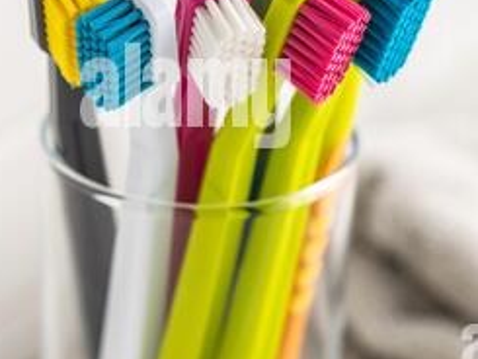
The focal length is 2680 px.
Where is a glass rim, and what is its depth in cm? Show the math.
Position in the image: (209, 207)
Endpoints: (49, 164), (338, 188)
Size in the image = sqrt((338 - 49)^2 + (188 - 164)^2) = 290 px
Real size ≈ 6.3 cm
Distance = focal length * real size / size in the image = 2680 * 6.3 / 290 = 58.2 cm
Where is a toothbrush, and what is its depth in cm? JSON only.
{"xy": [375, 61], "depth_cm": 54.2}
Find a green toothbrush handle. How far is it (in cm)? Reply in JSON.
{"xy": [250, 344], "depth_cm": 57.7}
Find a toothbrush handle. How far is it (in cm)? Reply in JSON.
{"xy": [131, 326], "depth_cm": 58.1}
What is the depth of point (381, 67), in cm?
54.2
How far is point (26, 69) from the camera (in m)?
0.673
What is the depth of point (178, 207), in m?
0.571
